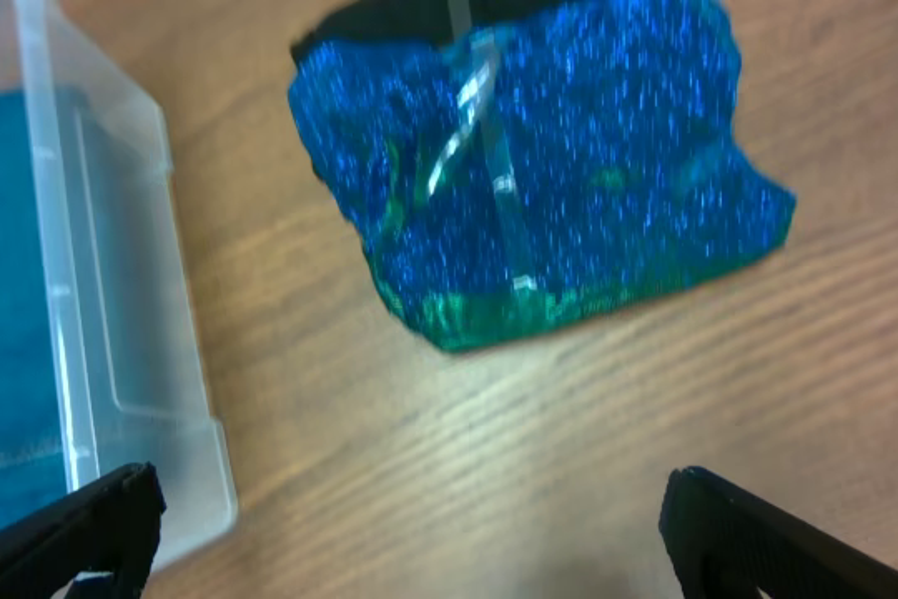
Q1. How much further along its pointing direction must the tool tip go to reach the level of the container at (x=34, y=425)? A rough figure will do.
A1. Depth-wise, along the approach, the container at (x=34, y=425) lies in front of the fingers by 20cm.

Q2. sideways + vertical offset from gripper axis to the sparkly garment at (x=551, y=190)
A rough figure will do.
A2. Before approaching the sparkly garment at (x=551, y=190), the arm must first move 7cm to the right and 1cm up.

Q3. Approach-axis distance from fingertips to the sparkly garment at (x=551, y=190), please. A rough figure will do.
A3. Depth-wise, along the approach, the sparkly garment at (x=551, y=190) lies in front of the fingers by 20cm.

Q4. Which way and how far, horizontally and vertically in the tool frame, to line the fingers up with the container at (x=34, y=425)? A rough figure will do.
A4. The alignment correction needed for the container at (x=34, y=425) in the gripper frame is 24cm to the left and 14cm down.

